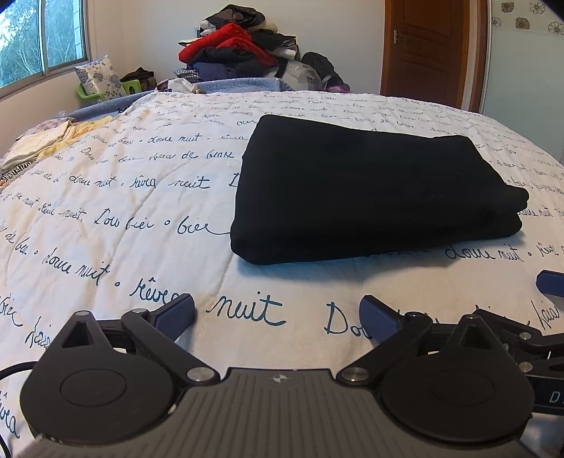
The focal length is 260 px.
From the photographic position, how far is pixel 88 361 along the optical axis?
0.05m

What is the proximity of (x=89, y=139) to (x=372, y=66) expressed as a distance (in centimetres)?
233.2

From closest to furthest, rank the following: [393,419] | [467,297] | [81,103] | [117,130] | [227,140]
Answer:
[393,419] → [467,297] → [227,140] → [117,130] → [81,103]

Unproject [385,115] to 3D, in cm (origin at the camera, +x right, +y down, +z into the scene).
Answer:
(20.9, -23.7, 44.8)

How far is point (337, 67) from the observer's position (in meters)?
1.92

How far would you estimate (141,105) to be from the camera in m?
0.61

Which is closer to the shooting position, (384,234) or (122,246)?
(384,234)

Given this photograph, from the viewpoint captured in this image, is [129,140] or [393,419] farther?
[129,140]

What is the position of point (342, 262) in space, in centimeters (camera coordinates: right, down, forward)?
(4.3, 1.9, 17.7)

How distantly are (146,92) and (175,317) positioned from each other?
119.4 centimetres

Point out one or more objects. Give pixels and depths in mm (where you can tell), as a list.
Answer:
- pants (366, 190)
- bed (116, 197): 240 mm

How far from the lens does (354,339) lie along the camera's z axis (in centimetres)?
13.7

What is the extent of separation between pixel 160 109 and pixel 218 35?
52.24 inches

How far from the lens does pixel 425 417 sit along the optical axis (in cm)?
4.1

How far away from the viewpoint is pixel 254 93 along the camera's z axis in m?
0.62

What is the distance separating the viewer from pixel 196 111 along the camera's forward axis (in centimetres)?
49.0

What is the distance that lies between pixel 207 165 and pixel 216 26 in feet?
6.12

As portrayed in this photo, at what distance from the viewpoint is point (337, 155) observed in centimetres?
23.8
